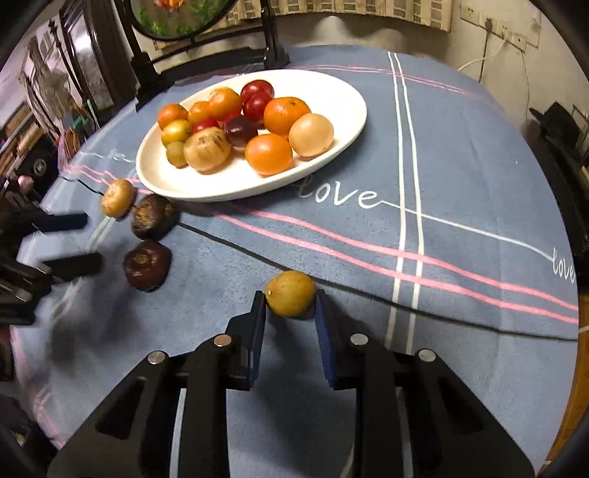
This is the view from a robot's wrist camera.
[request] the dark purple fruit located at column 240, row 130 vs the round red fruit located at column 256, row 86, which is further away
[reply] round red fruit
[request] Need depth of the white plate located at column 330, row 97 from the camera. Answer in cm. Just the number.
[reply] 22.6
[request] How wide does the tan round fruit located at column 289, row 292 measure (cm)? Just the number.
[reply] 2.6
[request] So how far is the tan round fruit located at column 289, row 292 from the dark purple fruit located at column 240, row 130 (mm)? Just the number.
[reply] 142
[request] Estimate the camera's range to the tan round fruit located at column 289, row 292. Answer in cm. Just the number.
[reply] 11.0
